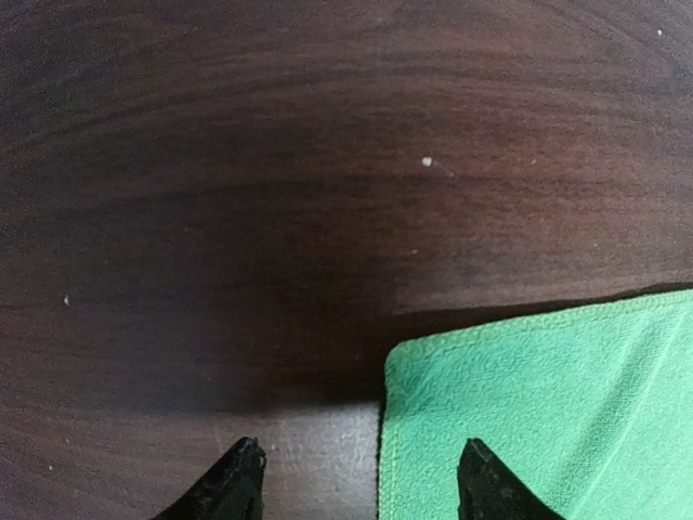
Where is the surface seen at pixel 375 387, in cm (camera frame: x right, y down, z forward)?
(0.6, 3.7, 11.3)

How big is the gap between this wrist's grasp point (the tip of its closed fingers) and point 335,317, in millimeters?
43

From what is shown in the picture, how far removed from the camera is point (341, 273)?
107 millimetres

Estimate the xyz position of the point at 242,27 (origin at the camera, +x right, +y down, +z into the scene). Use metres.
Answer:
(-0.036, -0.077, 0.095)

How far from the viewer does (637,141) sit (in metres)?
0.11

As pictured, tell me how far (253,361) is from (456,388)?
0.07 m

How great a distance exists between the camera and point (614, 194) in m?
0.11

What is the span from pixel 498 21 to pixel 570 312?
0.11 metres

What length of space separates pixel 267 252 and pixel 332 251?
1.9 centimetres

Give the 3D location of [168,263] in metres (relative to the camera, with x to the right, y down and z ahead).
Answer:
(-0.058, -0.002, 0.103)

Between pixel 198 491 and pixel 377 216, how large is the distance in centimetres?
8.6

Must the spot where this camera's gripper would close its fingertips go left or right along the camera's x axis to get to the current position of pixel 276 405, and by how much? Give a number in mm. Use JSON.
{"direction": "left", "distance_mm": 27}

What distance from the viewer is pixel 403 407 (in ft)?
0.37

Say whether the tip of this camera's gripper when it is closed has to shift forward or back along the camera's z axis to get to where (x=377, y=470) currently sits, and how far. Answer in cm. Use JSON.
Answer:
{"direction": "forward", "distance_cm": 2.5}

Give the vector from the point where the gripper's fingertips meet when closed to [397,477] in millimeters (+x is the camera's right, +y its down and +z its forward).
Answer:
(14, 22, 24)

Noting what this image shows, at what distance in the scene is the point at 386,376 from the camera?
0.11 meters

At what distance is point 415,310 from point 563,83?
97mm

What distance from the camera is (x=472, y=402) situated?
0.12 m

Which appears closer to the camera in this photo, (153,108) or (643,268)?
(153,108)

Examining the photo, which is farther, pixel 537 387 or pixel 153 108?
pixel 537 387

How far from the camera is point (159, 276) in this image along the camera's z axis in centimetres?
10.3

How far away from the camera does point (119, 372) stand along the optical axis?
10.6cm

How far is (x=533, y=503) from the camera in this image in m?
0.06

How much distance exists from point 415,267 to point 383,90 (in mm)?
55
